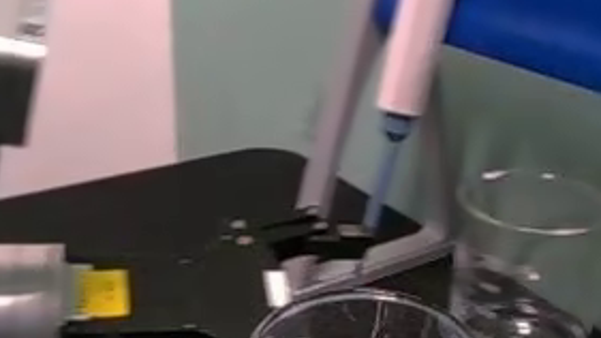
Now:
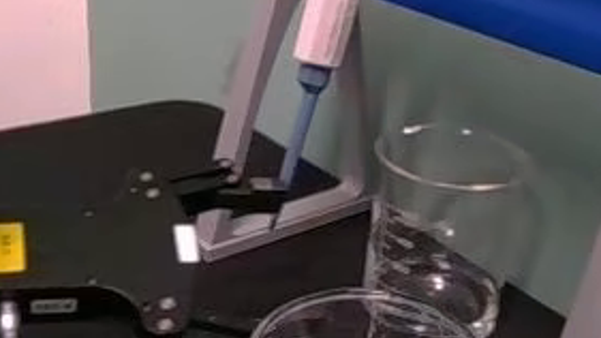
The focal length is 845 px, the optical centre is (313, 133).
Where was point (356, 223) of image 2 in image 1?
[438, 267]
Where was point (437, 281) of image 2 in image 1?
[522, 325]
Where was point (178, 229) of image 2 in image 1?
[268, 275]
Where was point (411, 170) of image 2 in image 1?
[494, 215]
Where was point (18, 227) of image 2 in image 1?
[121, 274]
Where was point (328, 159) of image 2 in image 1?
[410, 205]
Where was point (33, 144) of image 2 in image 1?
[124, 193]
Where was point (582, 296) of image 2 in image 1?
out of view
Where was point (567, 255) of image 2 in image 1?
out of view
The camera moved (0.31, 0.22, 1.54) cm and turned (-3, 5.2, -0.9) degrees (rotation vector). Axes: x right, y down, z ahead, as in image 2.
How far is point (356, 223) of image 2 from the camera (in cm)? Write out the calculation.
In image 1: (438, 267)
Lens distortion: small
Corrected for the turn = (438, 267) rotated by (3, -5.2, 0.9) degrees = (358, 222)
Disparity in x = 358 - 356 = 2 px, too small to triangulate
Depth by eye: about 64.9 cm
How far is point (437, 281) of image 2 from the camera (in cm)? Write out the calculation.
In image 1: (522, 325)
Lens distortion: small
Corrected for the turn = (522, 325) rotated by (3, -5.2, 0.9) degrees = (438, 279)
Disparity in y = 279 - 281 = -2 px, too small to triangulate
Depth by eye: about 49.8 cm
